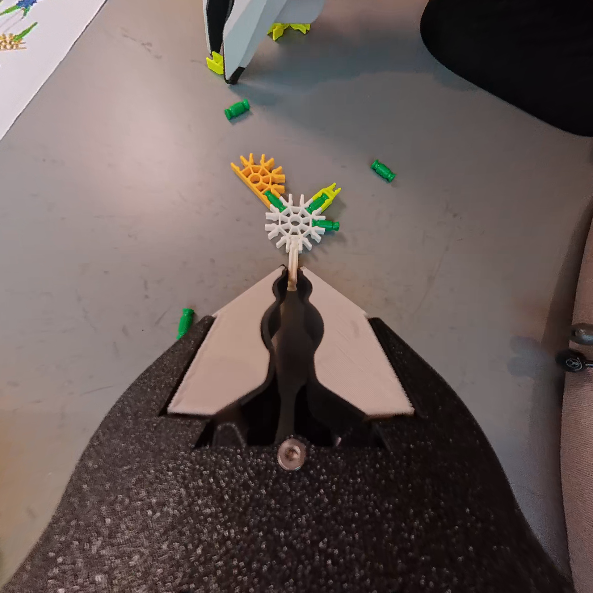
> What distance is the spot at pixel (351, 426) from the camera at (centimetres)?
around 6.7 centimetres
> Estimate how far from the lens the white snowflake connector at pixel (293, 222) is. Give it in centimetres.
around 16.0 centimetres
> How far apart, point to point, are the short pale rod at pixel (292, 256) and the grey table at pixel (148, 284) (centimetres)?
around 8.6 centimetres
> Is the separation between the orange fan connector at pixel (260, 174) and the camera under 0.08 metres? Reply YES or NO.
NO
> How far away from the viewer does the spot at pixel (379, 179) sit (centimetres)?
around 17.6 centimetres
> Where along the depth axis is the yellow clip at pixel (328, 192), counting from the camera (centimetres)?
around 16.0 centimetres
